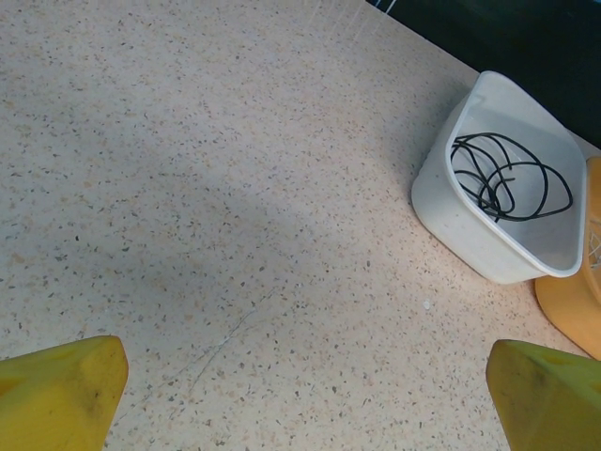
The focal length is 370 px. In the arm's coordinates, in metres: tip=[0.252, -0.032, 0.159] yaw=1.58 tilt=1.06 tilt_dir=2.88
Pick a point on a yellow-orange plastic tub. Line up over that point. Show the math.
Yellow-orange plastic tub: pixel (570, 300)
Going straight down, the gripper lands at: (195, 399)
Error right in the image ≈ 0.320 m
Error up in the image ≈ 0.093 m
Image right, in the arm's axes = (cos(yaw), sin(yaw)) = (cos(1.58), sin(1.58)) = (-0.009, 1.000)
Image up, in the arm's axes = (-sin(yaw), cos(yaw)) = (-1.000, -0.009)
Move = error right × image right + error up × image up = 0.320 × (-0.009, 1.000) + 0.093 × (-1.000, -0.009) = (-0.096, 0.319) m
New position = tip + move = (0.252, -0.032) + (-0.096, 0.319) = (0.156, 0.287) m
Length of the move = √((-0.096)² + 0.319²) = 0.333 m
Already lined up (within 0.02 m)? 0.333 ≥ 0.02, so no
